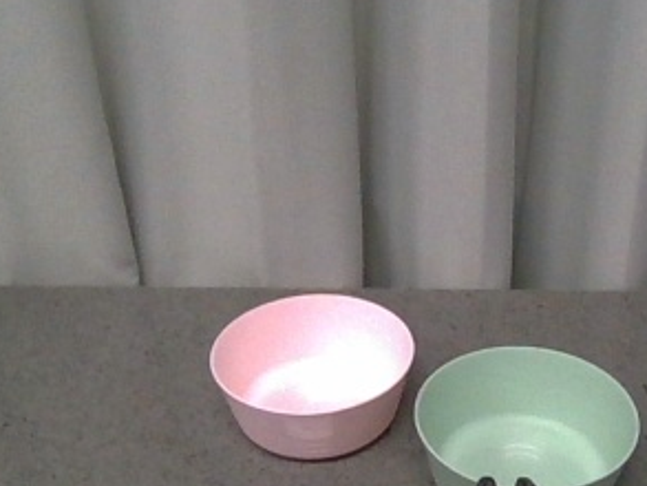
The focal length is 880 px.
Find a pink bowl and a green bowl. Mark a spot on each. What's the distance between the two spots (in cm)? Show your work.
Pink bowl: pixel (314, 372), depth ≈ 56.6 cm
Green bowl: pixel (528, 425), depth ≈ 51.8 cm
Gap across the image ≈ 13.4 cm
Depth gap = 56.6 - 51.8 = 4.8 cm
Distance = √(gap across the image² + depth gap²) = √(13.4² + 4.8²) = 14.2 cm
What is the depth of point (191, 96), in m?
0.591
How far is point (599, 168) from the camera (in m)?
0.642
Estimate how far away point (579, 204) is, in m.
0.664
